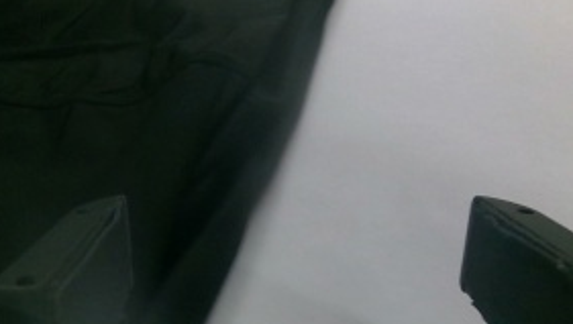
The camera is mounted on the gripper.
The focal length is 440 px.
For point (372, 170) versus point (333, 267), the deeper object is point (372, 170).
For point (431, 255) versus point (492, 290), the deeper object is point (431, 255).
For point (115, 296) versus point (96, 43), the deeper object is point (96, 43).
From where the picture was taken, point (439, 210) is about 6.5 inches away.
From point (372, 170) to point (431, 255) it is 1.6 inches.
